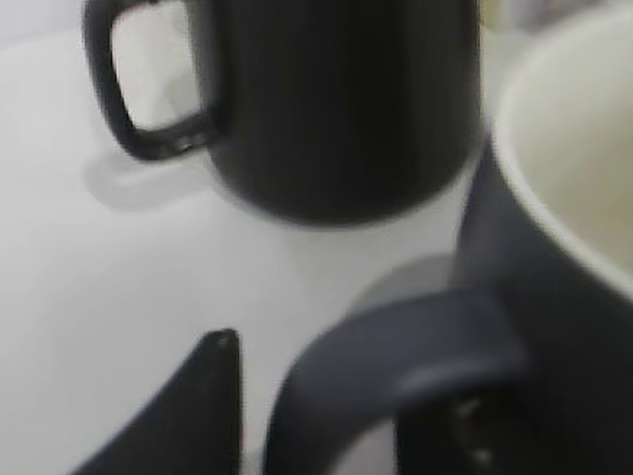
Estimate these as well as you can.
Input: How far into the scene is pixel <616, 281>, counting from the camera (m)? Digits only.
Output: 0.082
Input: Who's closer to the camera, pixel <104, 200> or the gray cup at <620, 300>? Not visible? Then just say absent.
Output: gray cup at <620, 300>
